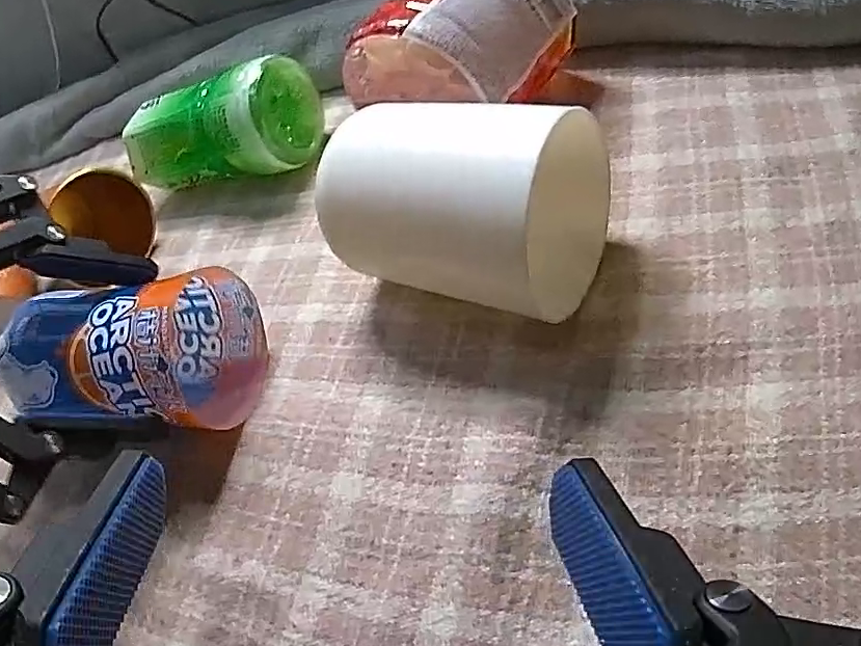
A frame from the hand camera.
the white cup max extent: 110 millimeters
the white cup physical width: 66 millimeters
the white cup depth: 196 millimeters
